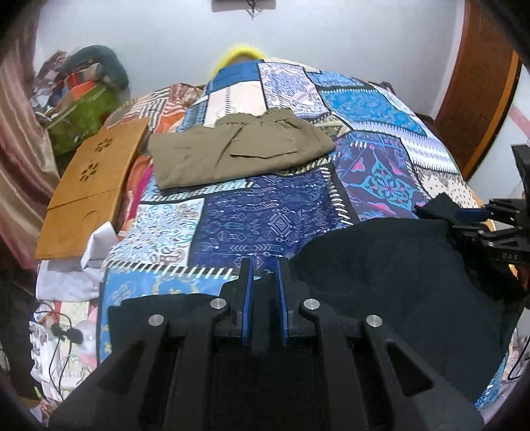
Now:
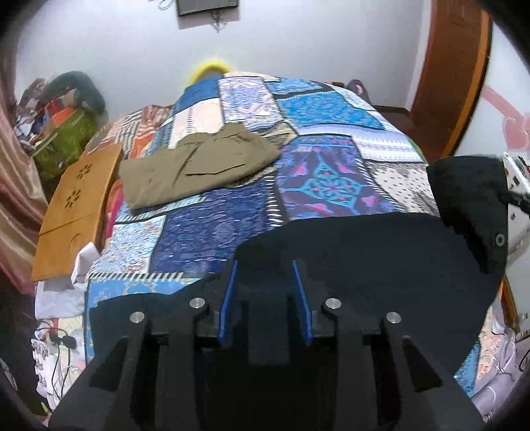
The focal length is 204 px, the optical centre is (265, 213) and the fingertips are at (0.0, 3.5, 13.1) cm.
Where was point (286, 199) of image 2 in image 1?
[349, 194]
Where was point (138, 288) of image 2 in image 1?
[173, 284]
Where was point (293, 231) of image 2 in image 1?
[374, 230]
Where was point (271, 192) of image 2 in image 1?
[331, 185]
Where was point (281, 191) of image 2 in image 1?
[344, 185]
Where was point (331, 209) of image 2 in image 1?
[393, 209]
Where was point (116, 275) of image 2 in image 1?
[144, 266]
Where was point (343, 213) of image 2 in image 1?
[404, 215]
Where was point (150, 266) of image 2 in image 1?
[190, 258]
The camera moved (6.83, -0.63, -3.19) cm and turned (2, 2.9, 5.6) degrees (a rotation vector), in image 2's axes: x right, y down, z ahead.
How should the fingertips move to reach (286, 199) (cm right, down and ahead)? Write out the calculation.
Same point in image 1: (349, 194)
Lens distortion: too large to triangulate
Depth by eye ≈ 29.5 cm
Right of the camera = (x − centre x) × depth / focal length = (286 − 265) × 29.5 / 204 = 3.0 cm
Down from the camera = (y − centre y) × depth / focal length = (199 − 213) × 29.5 / 204 = -2.0 cm
Offset = (right, down, depth) − fingertips = (3.0, -2.0, 29.5) − (0.0, 3.5, 13.1) = (3.0, -5.5, 16.4) cm
Would closing now pinch that exact spot? no
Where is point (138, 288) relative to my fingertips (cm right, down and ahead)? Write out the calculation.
Same point in image 1: (173, 284)
Lens distortion: too large to triangulate
Depth by eye ≈ 21.6 cm
Right of the camera ≈ -16.7 cm
Down from the camera ≈ 9.8 cm
Offset = (right, down, depth) − fingertips = (-16.7, 9.8, 21.6) − (0.0, 3.5, 13.1) = (-16.7, 6.3, 8.5) cm
Would closing now pinch that exact spot? no
